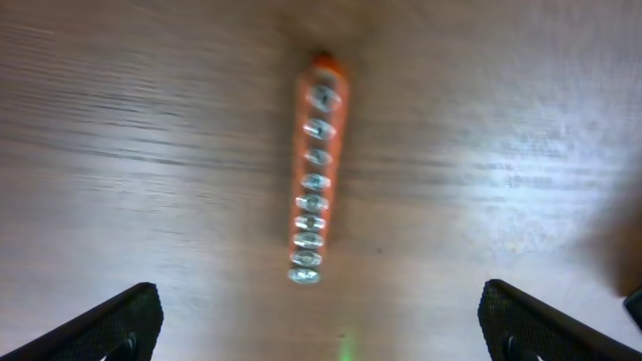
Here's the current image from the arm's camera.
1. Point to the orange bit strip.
column 317, row 170
